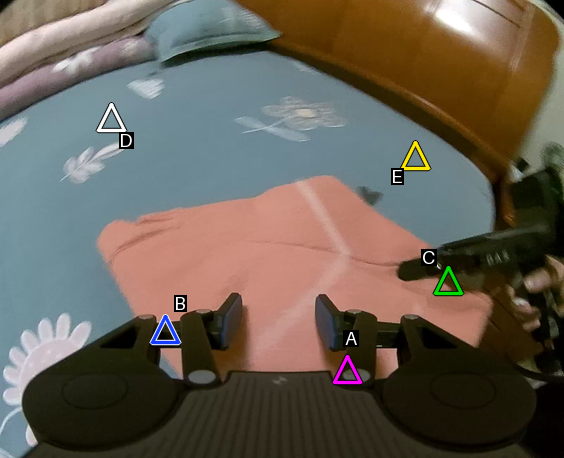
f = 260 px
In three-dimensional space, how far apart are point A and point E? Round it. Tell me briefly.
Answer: Close to 54 centimetres.
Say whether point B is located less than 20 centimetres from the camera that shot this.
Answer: Yes
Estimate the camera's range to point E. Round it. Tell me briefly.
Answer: Around 48 centimetres.
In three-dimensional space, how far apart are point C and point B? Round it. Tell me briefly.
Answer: Straight line: 24 centimetres.
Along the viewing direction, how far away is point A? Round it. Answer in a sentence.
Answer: Point A sits about 6 centimetres away.
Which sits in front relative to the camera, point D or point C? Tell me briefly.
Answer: Should be point C.
